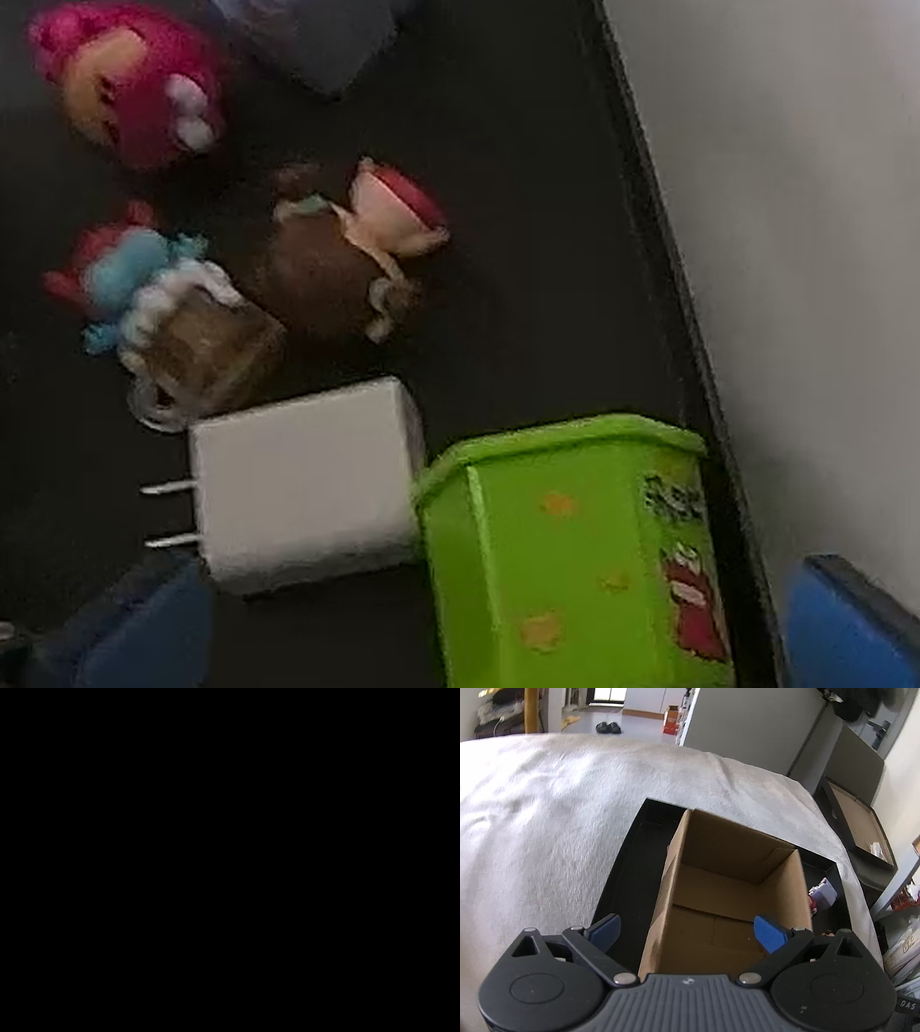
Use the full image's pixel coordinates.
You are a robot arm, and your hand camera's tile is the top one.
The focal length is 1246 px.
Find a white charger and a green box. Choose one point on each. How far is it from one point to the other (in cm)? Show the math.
White charger: pixel (308, 502), depth ~ 23.5 cm
Green box: pixel (583, 577), depth ~ 19.5 cm
Difference in the image plane ~ 5.0 cm
Depth difference = 23.5 - 19.5 = 4.0 cm
Straight-line distance = sqrt(difference in the image plane**2 + depth difference**2) = sqrt(5.0**2 + 4.0**2) = 6.4 cm
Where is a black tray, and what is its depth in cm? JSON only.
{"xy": [633, 177], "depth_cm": 26.5}
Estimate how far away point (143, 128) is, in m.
0.28
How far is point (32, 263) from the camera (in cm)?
29.5
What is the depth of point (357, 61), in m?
0.30
